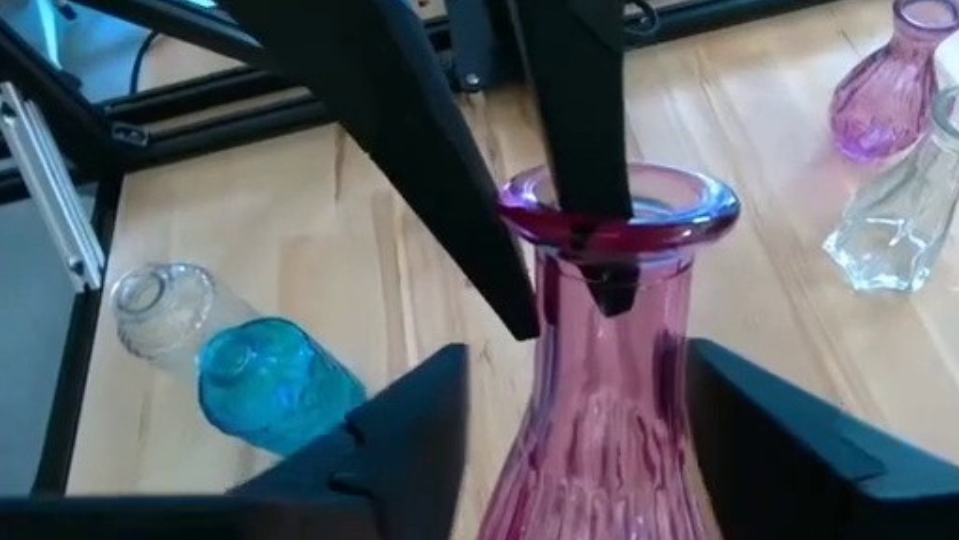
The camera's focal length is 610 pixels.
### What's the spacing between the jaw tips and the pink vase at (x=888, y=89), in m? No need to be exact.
The pink vase at (x=888, y=89) is located 0.36 meters from the end effector's fingertips.

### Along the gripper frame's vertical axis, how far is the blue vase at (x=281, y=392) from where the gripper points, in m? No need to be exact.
The up/down offset of the blue vase at (x=281, y=392) from the tool axis, in the gripper's frame, is 0.11 meters down.

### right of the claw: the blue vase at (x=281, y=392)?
No

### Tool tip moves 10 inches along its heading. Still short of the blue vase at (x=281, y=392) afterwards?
No

